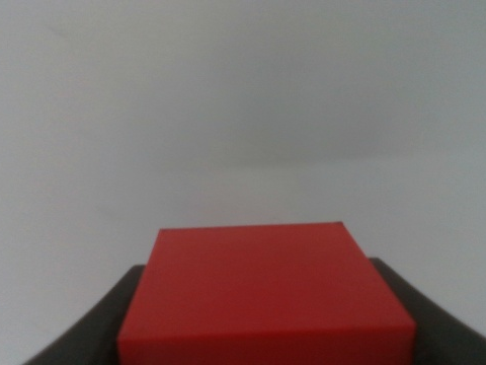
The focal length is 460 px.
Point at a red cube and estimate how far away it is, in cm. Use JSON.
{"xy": [258, 294], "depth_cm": 9.6}
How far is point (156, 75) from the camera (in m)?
0.17
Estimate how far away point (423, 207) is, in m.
0.19
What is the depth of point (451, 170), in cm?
18.6
